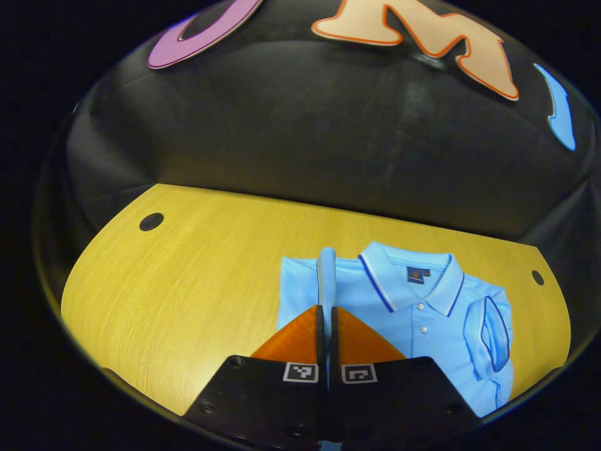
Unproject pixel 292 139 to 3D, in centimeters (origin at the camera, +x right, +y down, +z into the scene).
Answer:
(-1.5, -14.3, 27.2)

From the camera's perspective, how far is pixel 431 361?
5.2cm

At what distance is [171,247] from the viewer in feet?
0.843

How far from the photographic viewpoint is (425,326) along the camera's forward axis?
0.555 feet

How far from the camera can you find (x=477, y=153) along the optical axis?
0.200m

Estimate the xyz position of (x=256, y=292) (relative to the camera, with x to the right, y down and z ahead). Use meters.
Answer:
(-0.053, 0.086, 0.215)

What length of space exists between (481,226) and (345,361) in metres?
0.430

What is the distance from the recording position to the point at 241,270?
23.8cm

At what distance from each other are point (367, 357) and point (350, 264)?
0.186 meters

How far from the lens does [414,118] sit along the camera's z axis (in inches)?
7.96

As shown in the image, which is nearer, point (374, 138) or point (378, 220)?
point (374, 138)

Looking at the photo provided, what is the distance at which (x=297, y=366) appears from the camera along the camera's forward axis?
65 mm

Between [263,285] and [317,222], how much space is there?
0.489 ft

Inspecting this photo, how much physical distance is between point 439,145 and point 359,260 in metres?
0.229

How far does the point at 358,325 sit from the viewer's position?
0.107 m

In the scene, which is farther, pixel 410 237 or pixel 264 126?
pixel 410 237

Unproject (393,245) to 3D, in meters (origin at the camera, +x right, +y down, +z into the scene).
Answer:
(0.146, 0.036, 0.290)

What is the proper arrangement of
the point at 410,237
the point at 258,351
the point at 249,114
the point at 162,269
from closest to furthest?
the point at 258,351
the point at 162,269
the point at 249,114
the point at 410,237

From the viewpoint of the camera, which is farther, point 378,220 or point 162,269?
point 378,220

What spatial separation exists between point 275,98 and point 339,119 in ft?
0.319

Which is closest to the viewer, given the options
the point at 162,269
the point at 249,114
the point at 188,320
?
the point at 188,320

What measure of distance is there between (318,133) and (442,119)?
0.182 meters

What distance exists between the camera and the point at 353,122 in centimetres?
23.3
